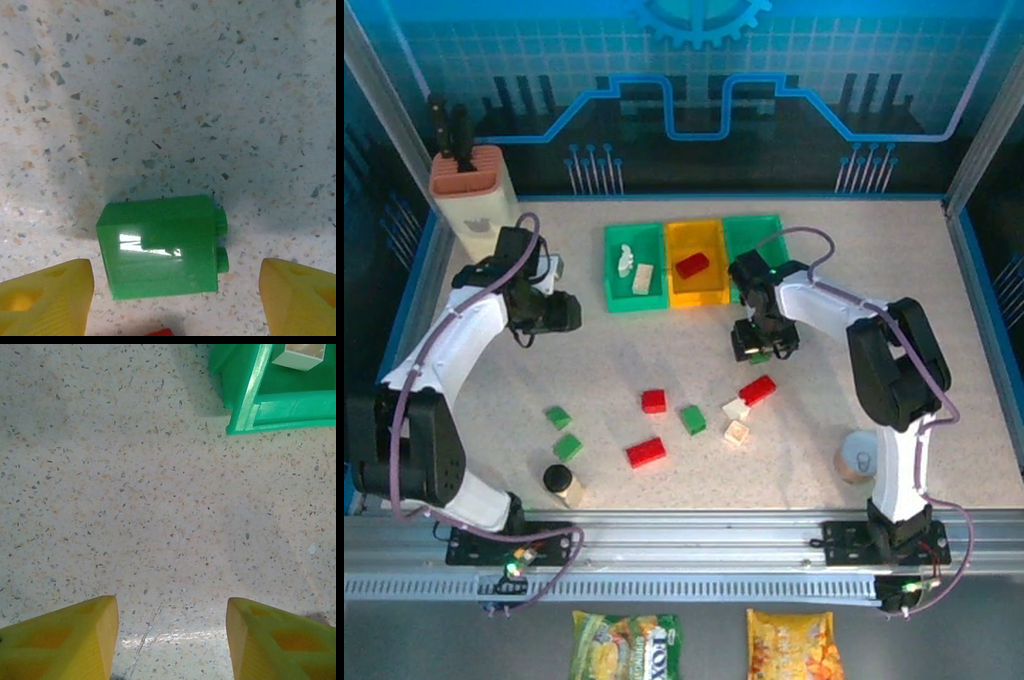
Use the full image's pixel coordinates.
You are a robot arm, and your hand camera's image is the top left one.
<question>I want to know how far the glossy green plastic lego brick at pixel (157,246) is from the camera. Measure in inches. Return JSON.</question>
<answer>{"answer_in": 3.5}</answer>
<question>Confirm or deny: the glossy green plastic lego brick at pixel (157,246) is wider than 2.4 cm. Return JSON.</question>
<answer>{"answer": true}</answer>
